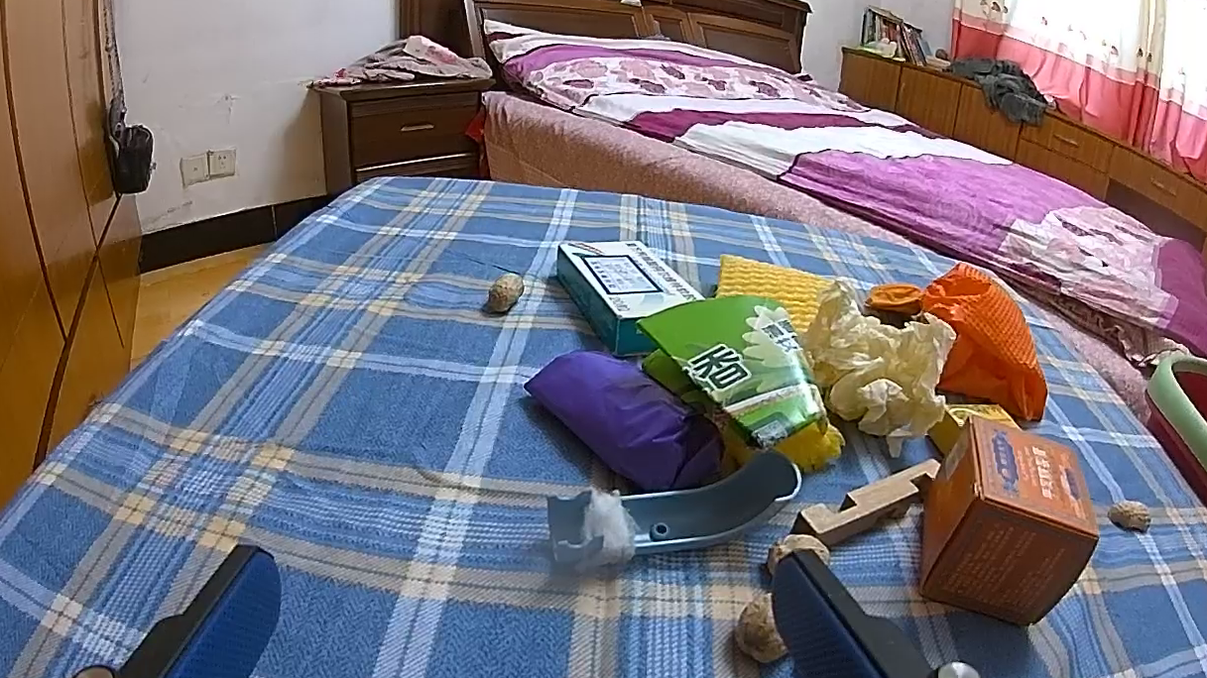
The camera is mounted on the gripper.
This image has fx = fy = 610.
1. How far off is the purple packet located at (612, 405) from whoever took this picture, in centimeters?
Around 20 cm.
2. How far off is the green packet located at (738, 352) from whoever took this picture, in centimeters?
Around 19 cm.
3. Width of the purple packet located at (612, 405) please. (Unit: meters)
Around 0.03 m.
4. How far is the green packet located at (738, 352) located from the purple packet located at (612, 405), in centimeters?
Around 5 cm.
